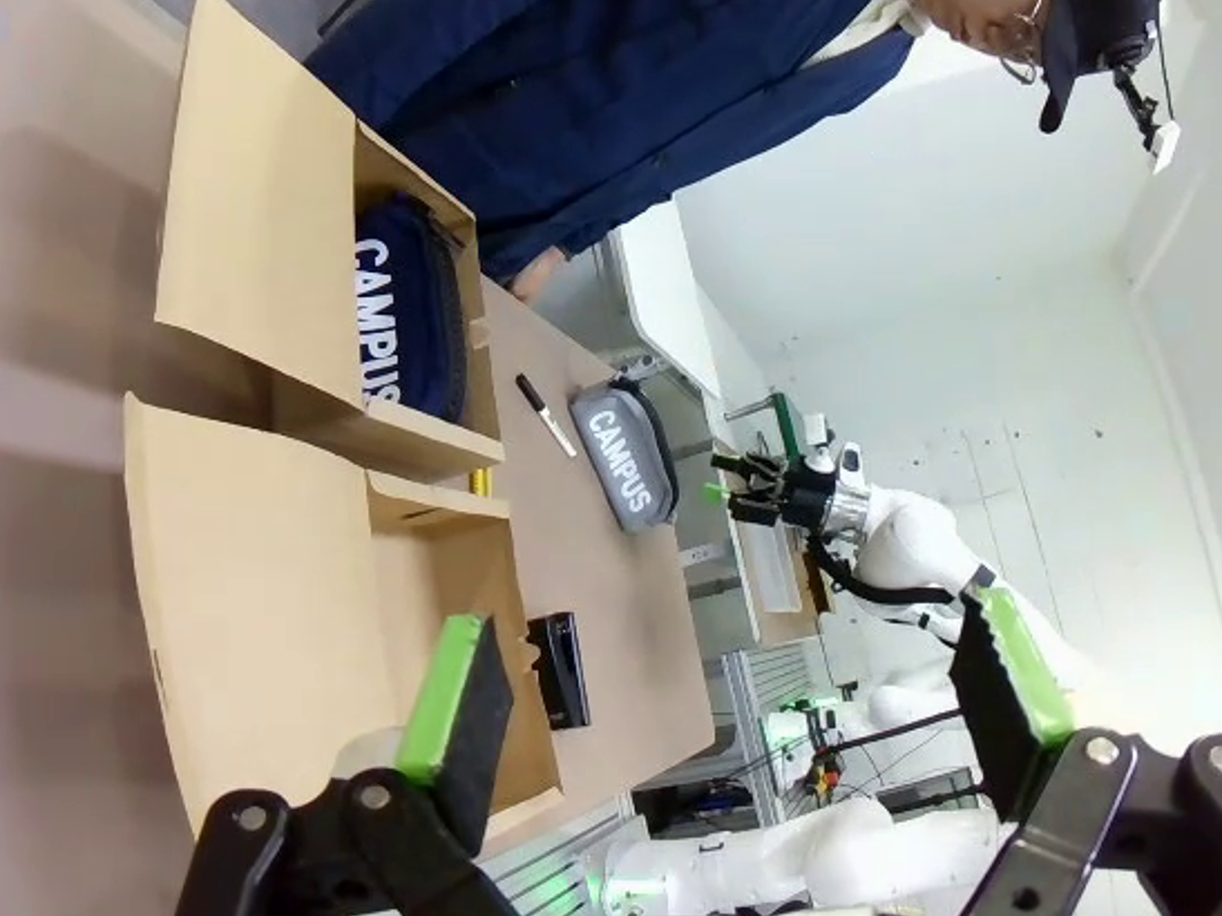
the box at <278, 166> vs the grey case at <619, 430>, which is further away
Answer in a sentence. Of the box at <278, 166> and the grey case at <619, 430>, the more remote from the camera is the grey case.
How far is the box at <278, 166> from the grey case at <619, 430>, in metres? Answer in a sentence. Taking depth into account, the box at <278, 166> and the grey case at <619, 430> are 0.678 m apart.
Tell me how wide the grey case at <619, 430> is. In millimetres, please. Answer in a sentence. The width across the grey case at <619, 430> works out to 102 mm.
